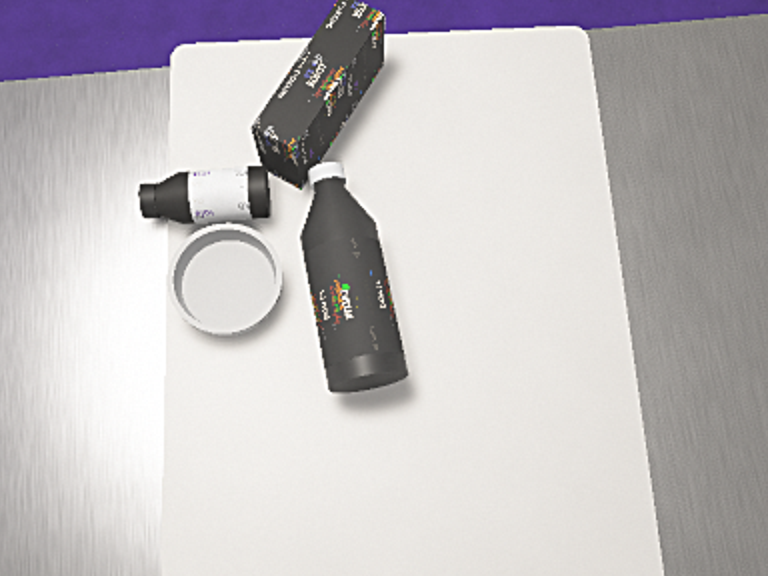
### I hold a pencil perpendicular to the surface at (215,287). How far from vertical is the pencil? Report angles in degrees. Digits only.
0

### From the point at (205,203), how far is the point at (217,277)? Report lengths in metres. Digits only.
0.063

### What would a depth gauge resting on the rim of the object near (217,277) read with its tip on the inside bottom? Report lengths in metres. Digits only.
0.020

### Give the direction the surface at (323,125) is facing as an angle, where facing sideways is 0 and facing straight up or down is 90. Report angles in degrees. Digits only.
1

